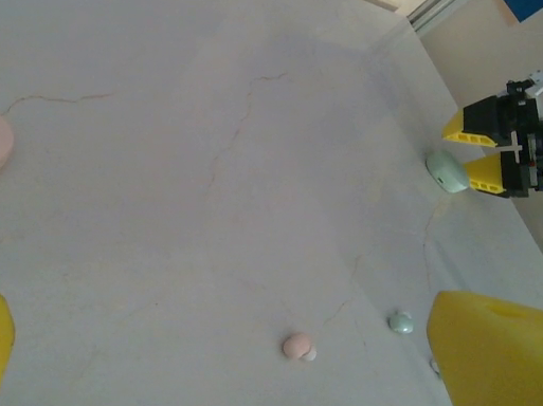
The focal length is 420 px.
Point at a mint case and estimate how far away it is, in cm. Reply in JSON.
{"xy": [447, 171], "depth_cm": 53.9}
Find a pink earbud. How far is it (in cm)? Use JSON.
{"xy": [297, 346], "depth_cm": 30.1}
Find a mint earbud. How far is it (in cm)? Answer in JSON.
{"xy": [400, 323], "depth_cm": 37.2}
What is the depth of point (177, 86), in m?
0.381
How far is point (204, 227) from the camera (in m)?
0.321
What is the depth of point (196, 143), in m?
0.358
